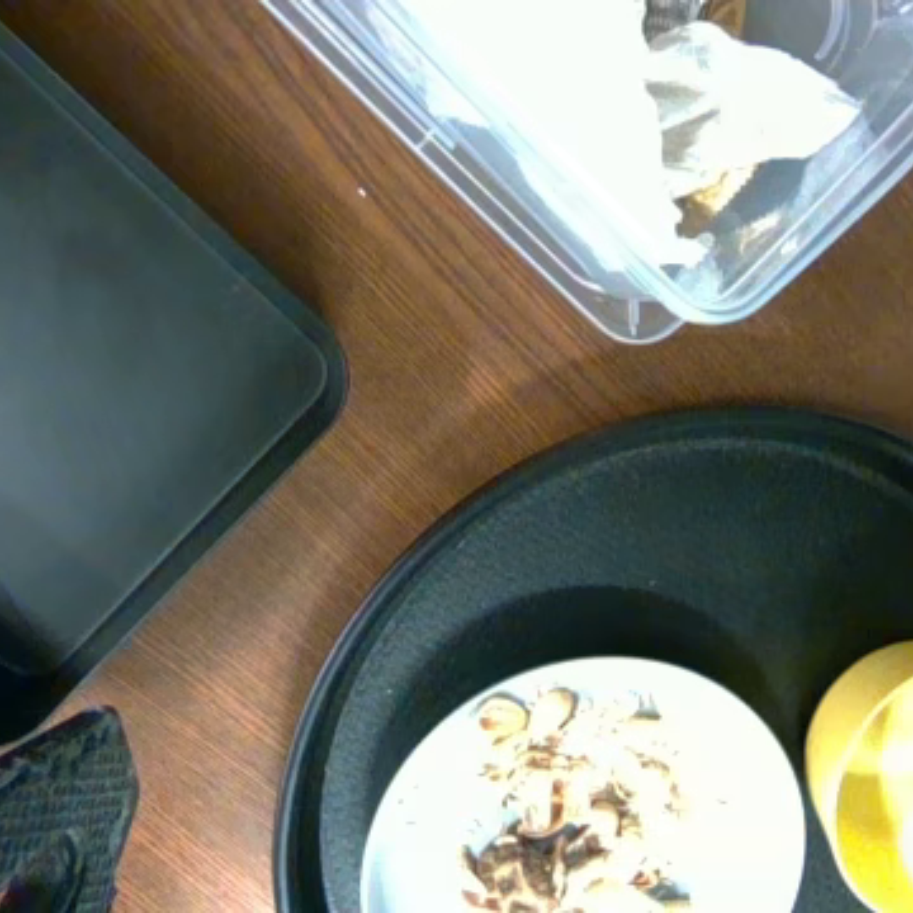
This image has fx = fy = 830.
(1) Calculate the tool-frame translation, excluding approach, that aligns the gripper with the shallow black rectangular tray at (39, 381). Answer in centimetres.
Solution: left: 17.9 / down: 3.2
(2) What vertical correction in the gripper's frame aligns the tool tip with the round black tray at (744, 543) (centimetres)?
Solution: down: 11.3
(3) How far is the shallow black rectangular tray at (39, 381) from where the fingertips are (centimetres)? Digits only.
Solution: 27.2
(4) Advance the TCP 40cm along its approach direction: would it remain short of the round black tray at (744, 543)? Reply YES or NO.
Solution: NO
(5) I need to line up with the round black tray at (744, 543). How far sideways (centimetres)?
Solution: right: 8.6
